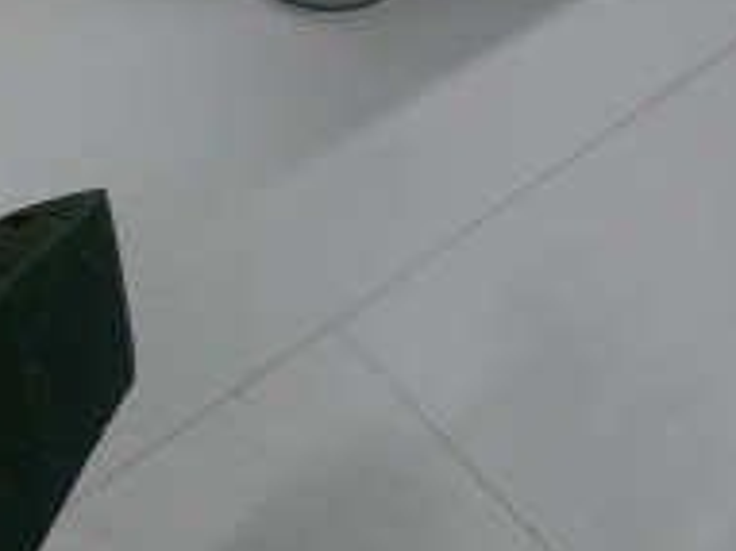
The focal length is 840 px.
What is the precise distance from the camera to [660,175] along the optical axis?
184 mm

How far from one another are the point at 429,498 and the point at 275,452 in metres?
0.028

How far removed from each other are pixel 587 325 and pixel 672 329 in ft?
0.055

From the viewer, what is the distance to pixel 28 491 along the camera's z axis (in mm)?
77

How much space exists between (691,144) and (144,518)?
141mm

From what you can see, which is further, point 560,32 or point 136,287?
point 560,32

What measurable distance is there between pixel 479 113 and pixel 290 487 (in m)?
0.097

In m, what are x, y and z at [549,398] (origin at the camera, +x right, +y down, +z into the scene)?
(0.033, 0.023, 0.152)

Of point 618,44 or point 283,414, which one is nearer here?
point 283,414

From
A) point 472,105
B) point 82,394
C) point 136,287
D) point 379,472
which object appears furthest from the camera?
point 472,105

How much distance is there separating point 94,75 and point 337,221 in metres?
0.070

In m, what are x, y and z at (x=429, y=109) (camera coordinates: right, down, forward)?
(0.014, -0.038, 0.193)

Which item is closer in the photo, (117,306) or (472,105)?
(117,306)

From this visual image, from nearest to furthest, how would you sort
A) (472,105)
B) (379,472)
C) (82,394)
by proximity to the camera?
(82,394) → (379,472) → (472,105)

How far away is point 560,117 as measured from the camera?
0.193 metres

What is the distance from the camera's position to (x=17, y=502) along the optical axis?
0.075m

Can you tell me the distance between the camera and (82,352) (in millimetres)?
88

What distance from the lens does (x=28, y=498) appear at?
0.253 feet

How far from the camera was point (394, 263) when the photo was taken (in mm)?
169

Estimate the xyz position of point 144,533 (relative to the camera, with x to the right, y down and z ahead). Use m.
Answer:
(-0.037, 0.042, 0.137)

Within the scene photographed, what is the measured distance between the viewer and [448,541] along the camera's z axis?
5.39 inches

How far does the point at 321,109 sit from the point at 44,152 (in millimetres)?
61

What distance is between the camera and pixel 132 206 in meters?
0.176
